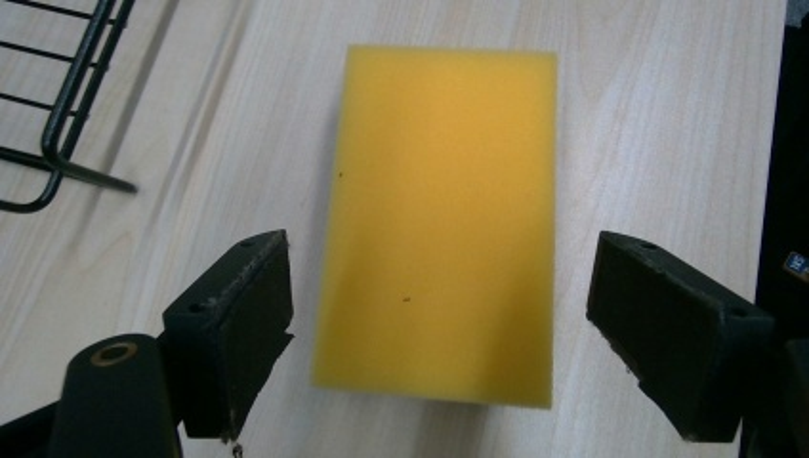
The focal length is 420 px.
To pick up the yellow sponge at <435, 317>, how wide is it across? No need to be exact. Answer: 7 centimeters
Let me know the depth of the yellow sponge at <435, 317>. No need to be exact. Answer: 12 centimeters
